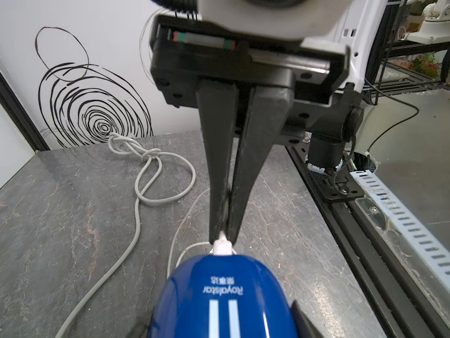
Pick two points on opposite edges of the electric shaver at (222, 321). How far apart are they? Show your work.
Real span: about 5.1 cm
Edges: (151, 321), (294, 321)
Apparent span = 294 - 151 = 143 px
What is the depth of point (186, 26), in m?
0.11
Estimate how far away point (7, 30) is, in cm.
53.0
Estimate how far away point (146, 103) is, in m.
0.65
